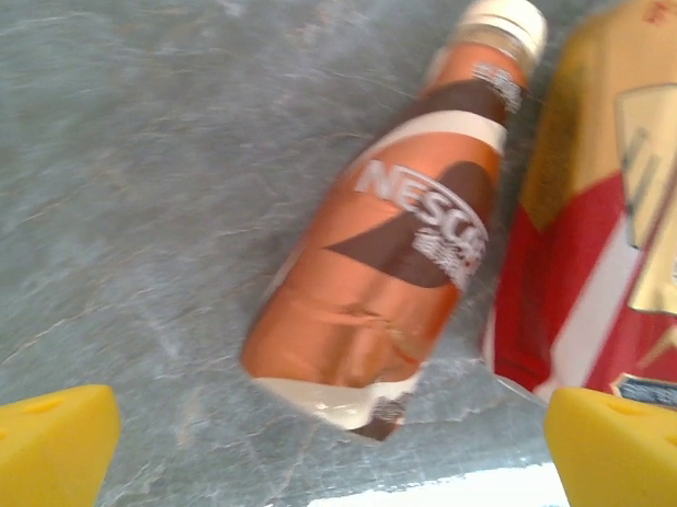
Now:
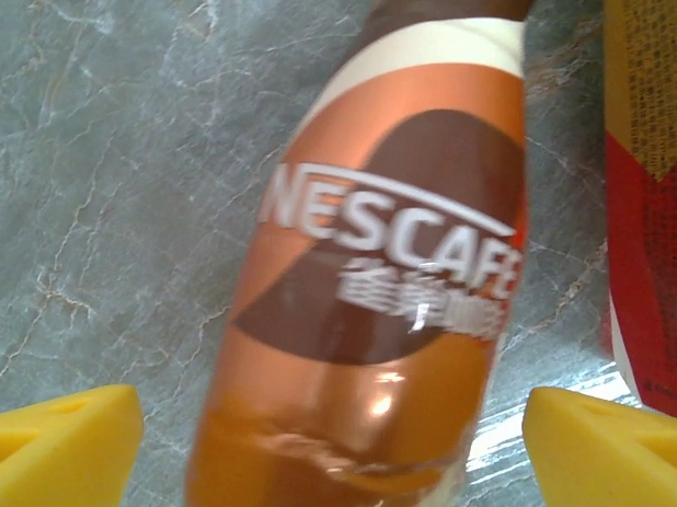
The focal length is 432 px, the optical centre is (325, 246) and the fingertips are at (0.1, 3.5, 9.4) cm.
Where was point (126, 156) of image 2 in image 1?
[210, 98]
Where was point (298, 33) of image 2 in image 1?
[358, 72]
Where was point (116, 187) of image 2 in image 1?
[194, 117]
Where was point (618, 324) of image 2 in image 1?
[494, 322]
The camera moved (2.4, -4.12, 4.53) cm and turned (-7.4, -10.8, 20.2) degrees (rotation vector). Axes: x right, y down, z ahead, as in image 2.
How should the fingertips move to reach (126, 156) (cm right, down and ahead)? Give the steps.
Same point in image 1: (210, 98)
Lens distortion: small
With the camera's turn undone = (210, 98) rotated by (7.4, 10.8, -20.2) degrees = (236, 77)
Parallax in x = 236 - 126 = 110 px
Pixels from centre = 236 - 325 = -89 px
Depth = (focal length * move right - pixels from centre * move ahead) / parallax = (432 * 2.4 - (-89) * 4.53) / 110 = (1036.8 - (-403.17)) / 110 = 1439.97 / 110 = 13.1 cm
Right of the camera = (x - centre x) * depth / focal length = (126 - 325) * 13.1 / 432 = -6.0 cm
Down from the camera = (y - centre y) * depth / focal length = (156 - 246) * 13.1 / 432 = -2.7 cm
From the fingertips = (right, down, depth) - fingertips = (-6.0, -2.7, 13.1) - (0.1, 3.5, 9.4) = (-6.1, -6.2, 3.7) cm
Would the fingertips close on that exact spot? no
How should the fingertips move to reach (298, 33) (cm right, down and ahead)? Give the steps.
Same point in image 1: (358, 72)
Lens distortion: small
With the camera's turn undone = (358, 72) rotated by (7.4, 10.8, -20.2) degrees = (366, -16)
Parallax in x = 366 - 298 = 68 px
Pixels from centre = 366 - 325 = 41 px
Depth = (focal length * move right - pixels from centre * move ahead) / parallax = (432 * 2.4 - 41 * 4.53) / 68 = (1036.8 - 185.73) / 68 = 851.07 / 68 = 12.5 cm
Right of the camera = (x - centre x) * depth / focal length = (298 - 325) * 12.5 / 432 = -0.8 cm
Down from the camera = (y - centre y) * depth / focal length = (33 - 246) * 12.5 / 432 = -6.2 cm
From the fingertips = (right, down, depth) - fingertips = (-0.8, -6.2, 12.5) - (0.1, 3.5, 9.4) = (-0.9, -9.7, 3.1) cm
Would the fingertips close on that exact spot? no
